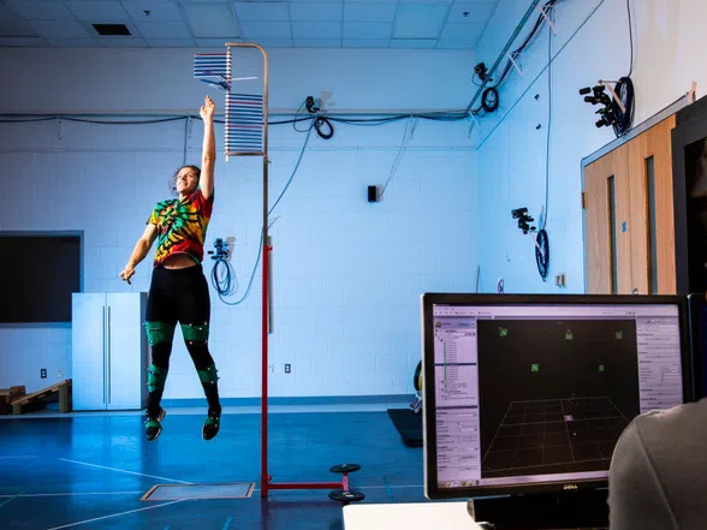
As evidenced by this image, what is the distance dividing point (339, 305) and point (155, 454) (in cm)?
303

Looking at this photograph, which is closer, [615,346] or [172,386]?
[615,346]

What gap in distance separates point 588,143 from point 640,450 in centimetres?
398

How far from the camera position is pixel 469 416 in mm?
1224

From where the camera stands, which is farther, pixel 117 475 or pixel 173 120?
pixel 173 120

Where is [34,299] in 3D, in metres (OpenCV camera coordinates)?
(-3.76, 0.42, 7.87)

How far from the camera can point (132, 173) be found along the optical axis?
25.6 feet

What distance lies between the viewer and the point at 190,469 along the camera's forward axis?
15.4 ft

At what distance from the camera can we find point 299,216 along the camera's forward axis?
25.4 ft

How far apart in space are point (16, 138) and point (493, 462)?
7997 millimetres

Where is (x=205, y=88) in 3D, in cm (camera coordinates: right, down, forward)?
(-175, -208, 782)

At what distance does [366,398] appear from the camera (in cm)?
762

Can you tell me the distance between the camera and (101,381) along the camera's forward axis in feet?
23.8

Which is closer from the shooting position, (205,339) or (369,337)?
(205,339)

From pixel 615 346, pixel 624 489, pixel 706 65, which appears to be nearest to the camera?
pixel 624 489

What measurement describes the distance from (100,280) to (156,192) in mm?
1211

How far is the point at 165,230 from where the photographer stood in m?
3.64

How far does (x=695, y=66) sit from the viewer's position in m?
2.99

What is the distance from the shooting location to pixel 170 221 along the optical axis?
362cm

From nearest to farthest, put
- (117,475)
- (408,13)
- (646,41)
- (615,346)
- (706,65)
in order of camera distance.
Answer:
(615,346)
(706,65)
(646,41)
(117,475)
(408,13)

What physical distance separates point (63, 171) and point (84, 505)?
5.00 m

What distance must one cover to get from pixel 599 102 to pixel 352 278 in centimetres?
423

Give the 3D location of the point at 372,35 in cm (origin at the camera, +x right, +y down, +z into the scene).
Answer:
(22, -262, 750)
